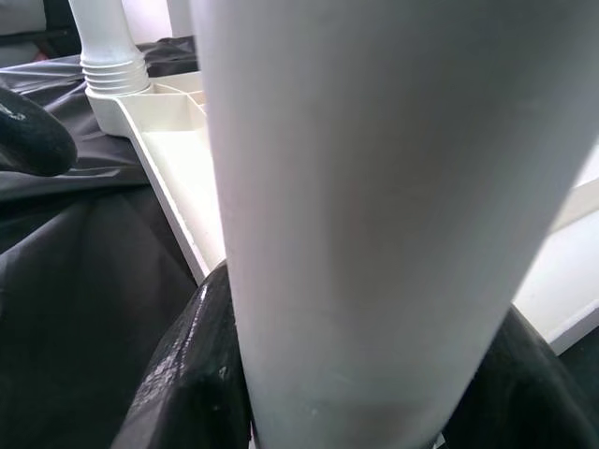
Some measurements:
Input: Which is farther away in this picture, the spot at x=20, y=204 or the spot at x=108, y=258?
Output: spot at x=20, y=204
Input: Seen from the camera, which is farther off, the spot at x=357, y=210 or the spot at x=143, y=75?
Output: spot at x=143, y=75
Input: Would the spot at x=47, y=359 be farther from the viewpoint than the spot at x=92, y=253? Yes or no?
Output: no
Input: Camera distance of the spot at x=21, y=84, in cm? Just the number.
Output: 42.8
